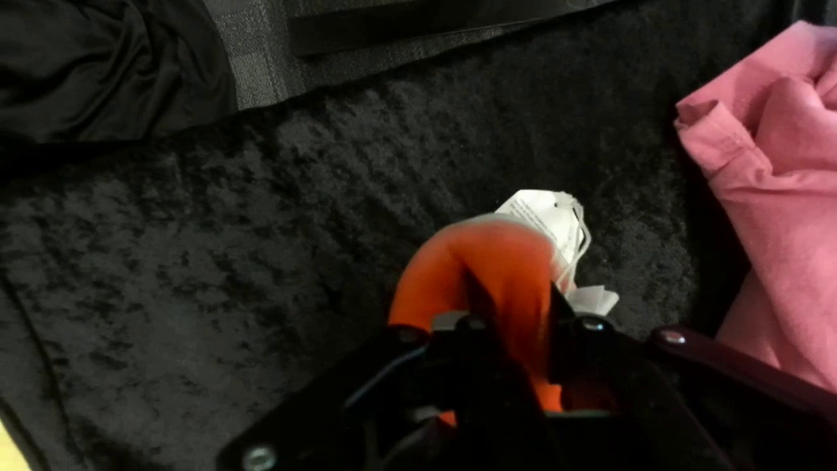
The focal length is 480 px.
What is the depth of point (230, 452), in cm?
8.3
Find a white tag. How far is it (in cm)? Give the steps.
Location: (543, 212)
Endpoints: (517, 192), (583, 239)
Size in the image = √((583 - 517)² + (239 - 192)²) = 81 px
Physical size ≈ 3.6 cm
Depth = focal length × physical size / size in the image = 480 × 3.6 / 81 = 21.3 cm
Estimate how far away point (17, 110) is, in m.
0.908
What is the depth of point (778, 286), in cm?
16.9
